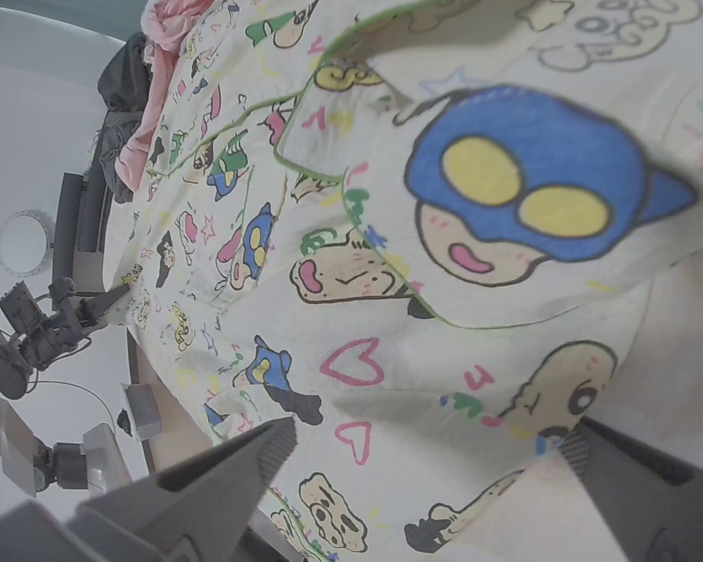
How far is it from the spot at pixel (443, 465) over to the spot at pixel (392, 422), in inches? 0.9
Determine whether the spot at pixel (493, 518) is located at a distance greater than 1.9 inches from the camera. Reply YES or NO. YES
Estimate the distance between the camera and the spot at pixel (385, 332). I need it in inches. 3.8
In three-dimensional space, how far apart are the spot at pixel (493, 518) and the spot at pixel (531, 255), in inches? 3.7
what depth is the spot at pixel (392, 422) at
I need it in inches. 3.6
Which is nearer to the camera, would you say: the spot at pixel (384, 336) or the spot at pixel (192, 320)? spot at pixel (384, 336)
